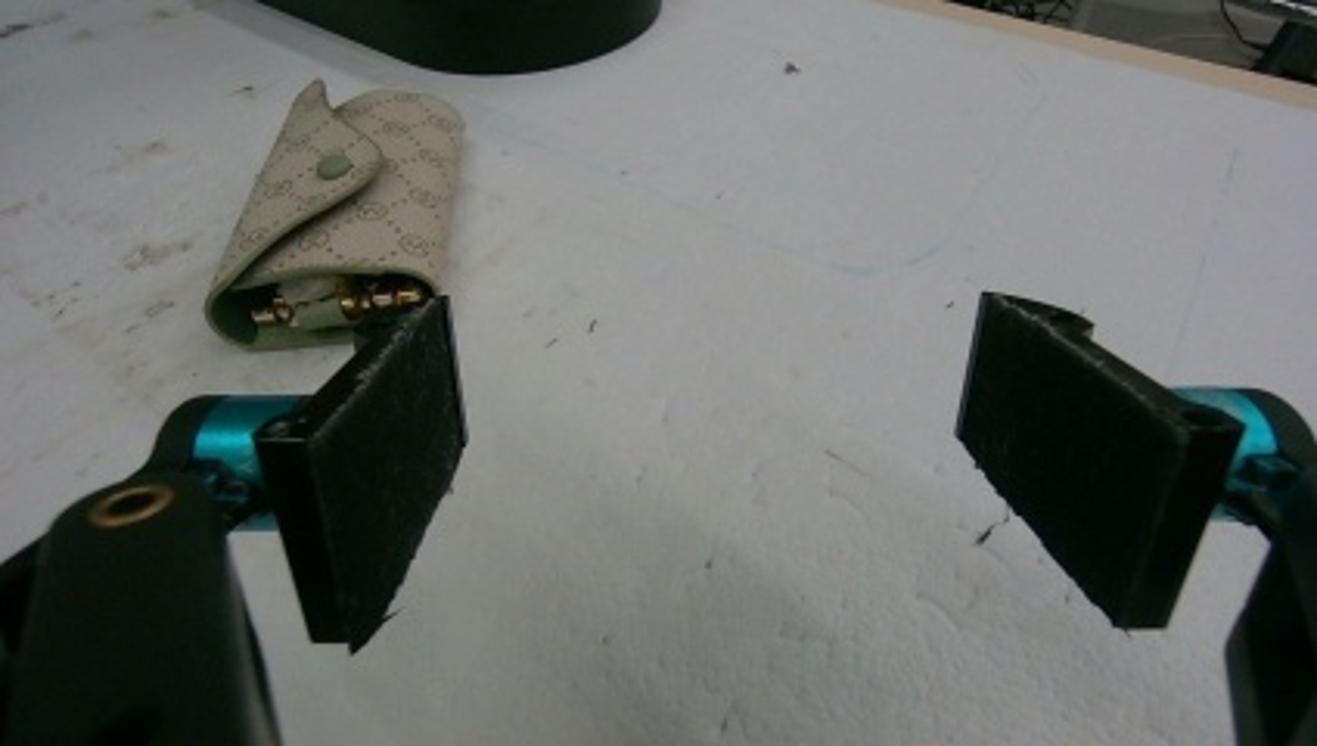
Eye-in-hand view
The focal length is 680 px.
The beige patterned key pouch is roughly six centimetres across.
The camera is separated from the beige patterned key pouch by nineteen centimetres.
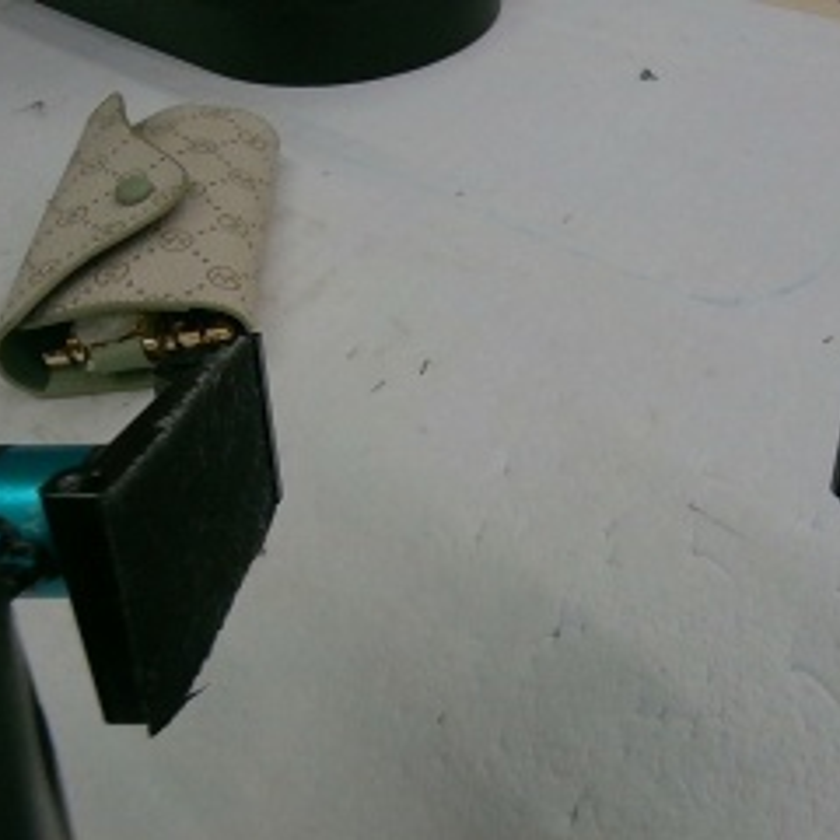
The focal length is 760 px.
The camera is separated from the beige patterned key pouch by eighteen centimetres.
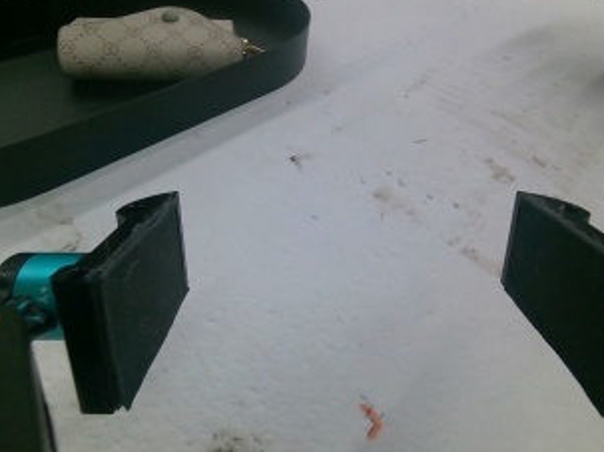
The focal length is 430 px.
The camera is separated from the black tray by twenty-three centimetres.
